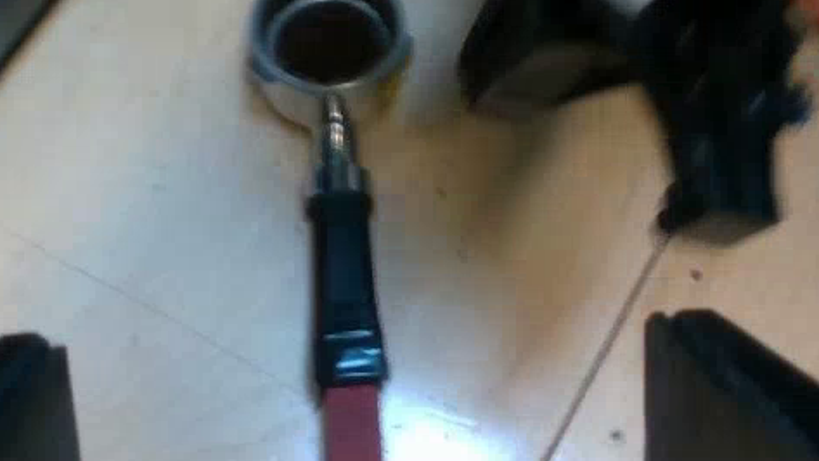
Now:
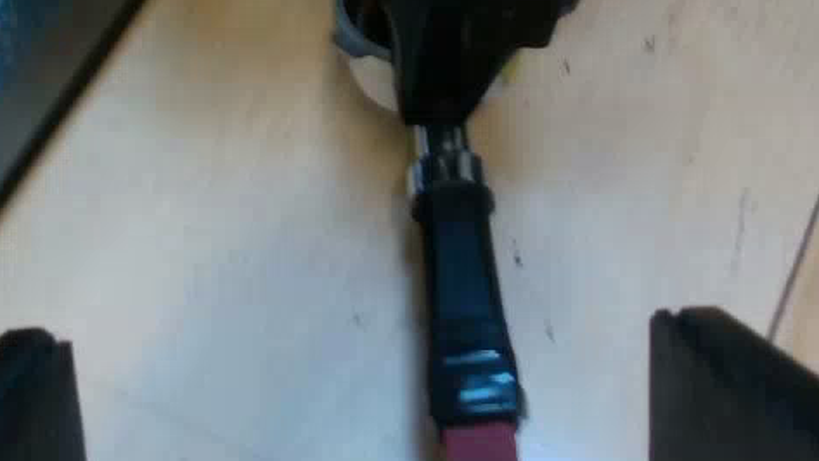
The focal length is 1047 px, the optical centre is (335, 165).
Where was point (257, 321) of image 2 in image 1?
[204, 220]
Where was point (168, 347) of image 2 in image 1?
[125, 235]
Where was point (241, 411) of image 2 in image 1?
[185, 295]
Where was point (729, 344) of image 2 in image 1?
on the gripper
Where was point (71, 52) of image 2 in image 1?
out of view
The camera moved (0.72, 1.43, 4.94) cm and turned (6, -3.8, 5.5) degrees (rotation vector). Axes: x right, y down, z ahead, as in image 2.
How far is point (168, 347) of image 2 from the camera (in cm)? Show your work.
In image 1: (125, 235)
Lens distortion: small
Corrected for the turn = (125, 235) rotated by (-6, 3.8, -5.5) degrees = (207, 361)
Shift in x = 207 - 168 = 39 px
Pixels from centre = 207 - 335 = -128 px
Depth = (focal length · move right - pixels from centre · move ahead) / shift = (1047 · 0.72 - (-128) · 4.94) / 39 = (753.84 - (-632.32)) / 39 = 1386.16 / 39 = 35.5 cm
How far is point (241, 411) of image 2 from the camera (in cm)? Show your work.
In image 1: (185, 295)
Lens distortion: small
Corrected for the turn = (185, 295) rotated by (-6, 3.8, -5.5) degrees = (272, 418)
Shift in x = 272 - 241 = 31 px
Pixels from centre = 272 - 335 = -63 px
Depth = (focal length · move right - pixels from centre · move ahead) / shift = (1047 · 0.72 - (-63) · 4.94) / 31 = (753.84 - (-311.22)) / 31 = 1065.06 / 31 = 34.4 cm
